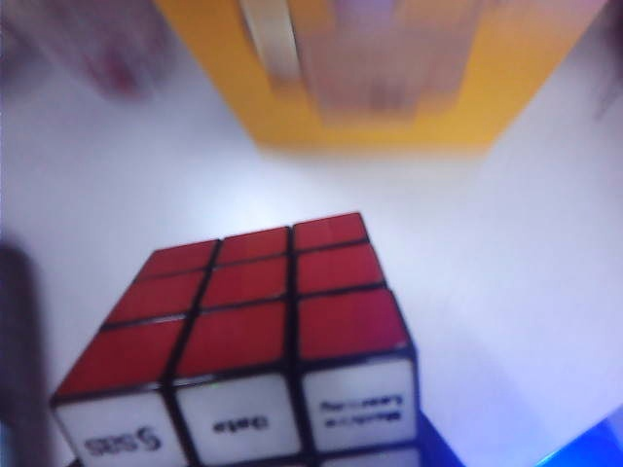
### distance from camera to the bag at pixel (389, 108)? [centimeters]
22.4 centimetres

### distance from camera to the spot at (91, 430)? [centimeters]
7.2 centimetres

### Say the depth of the cube at pixel (258, 311). [centimeters]
8.5 centimetres

### which is nearer, the spot at (495, 172) or the spot at (121, 406)
the spot at (121, 406)

### Please give distance of the bag at pixel (389, 108) from the cube at pixel (258, 311). [centimeters]
16.6 centimetres

